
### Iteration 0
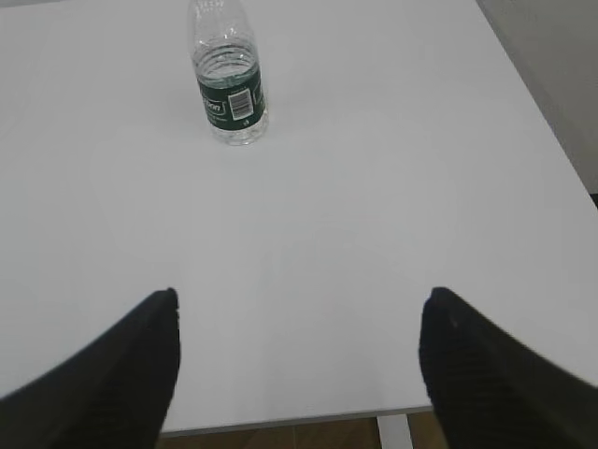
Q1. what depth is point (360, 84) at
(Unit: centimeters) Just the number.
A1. 52

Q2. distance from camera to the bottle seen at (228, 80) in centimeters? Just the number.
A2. 40


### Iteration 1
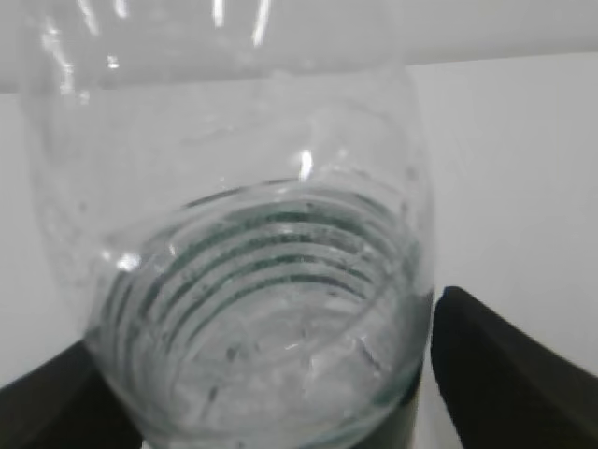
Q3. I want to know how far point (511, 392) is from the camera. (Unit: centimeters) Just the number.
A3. 8

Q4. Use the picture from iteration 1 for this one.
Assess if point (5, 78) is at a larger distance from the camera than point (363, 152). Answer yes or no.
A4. yes

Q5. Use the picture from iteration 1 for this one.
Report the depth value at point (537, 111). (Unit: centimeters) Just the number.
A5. 28

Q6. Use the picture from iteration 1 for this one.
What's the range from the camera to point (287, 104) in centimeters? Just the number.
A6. 33

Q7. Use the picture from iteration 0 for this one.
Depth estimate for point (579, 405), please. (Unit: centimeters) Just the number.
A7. 7

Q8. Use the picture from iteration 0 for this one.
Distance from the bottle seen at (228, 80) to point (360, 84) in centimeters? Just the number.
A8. 18

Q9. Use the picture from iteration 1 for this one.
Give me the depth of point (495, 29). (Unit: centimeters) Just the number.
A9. 34

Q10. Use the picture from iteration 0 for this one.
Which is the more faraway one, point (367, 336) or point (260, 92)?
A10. point (260, 92)

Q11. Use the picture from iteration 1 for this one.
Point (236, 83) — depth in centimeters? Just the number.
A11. 35

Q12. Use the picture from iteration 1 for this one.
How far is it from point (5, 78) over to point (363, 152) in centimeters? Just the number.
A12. 32

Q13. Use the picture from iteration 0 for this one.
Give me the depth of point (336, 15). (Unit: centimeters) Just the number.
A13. 59

